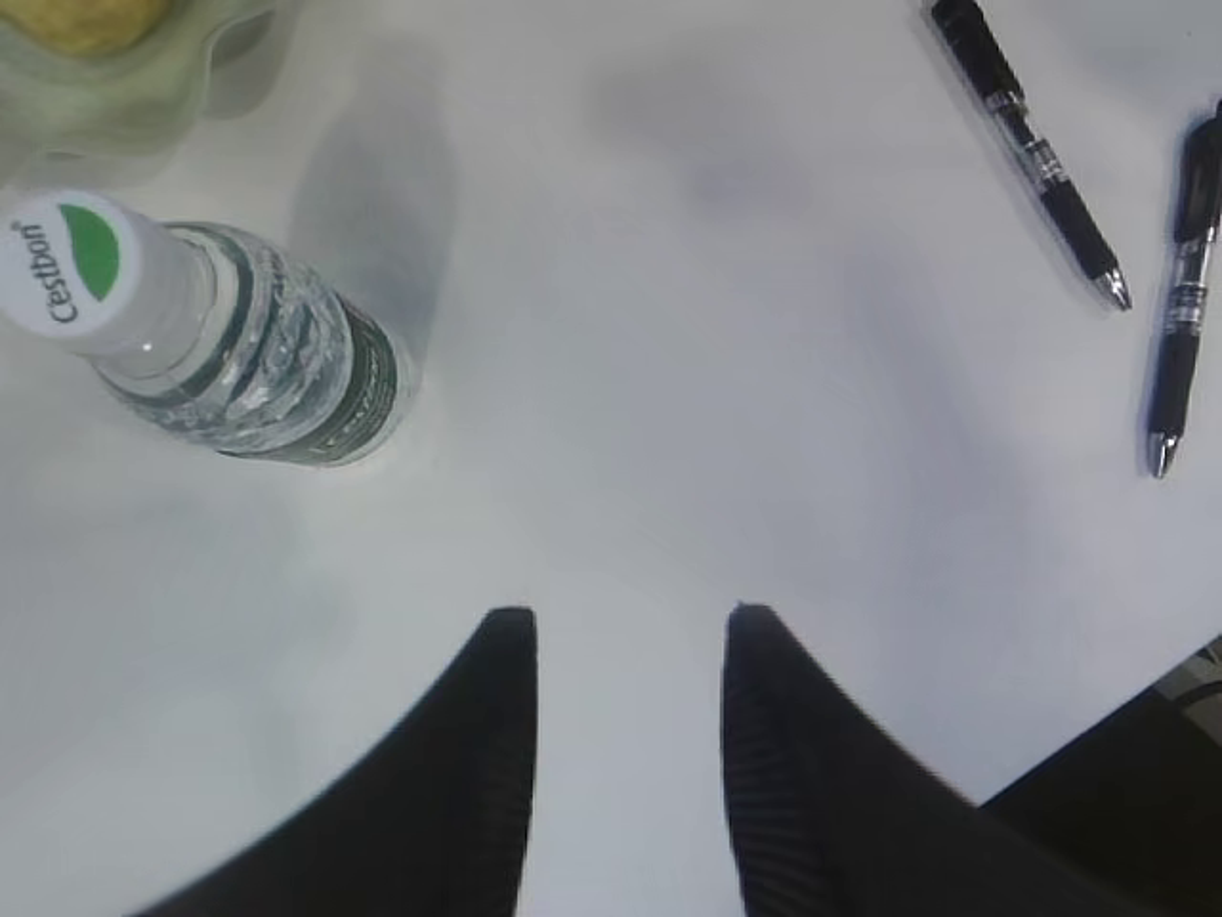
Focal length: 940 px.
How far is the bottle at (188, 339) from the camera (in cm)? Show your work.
Real span ≈ 5.5 cm
Endpoints: (143, 416), (251, 235)
Apparent span = √((251 − 143)² + (416 − 235)²) = 211 px
Depth = focal length × real span / apparent span = 940 × 5.5 / 211 = 24.5 cm
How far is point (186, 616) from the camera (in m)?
0.362
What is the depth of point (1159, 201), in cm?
36.8
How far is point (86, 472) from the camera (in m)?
0.369
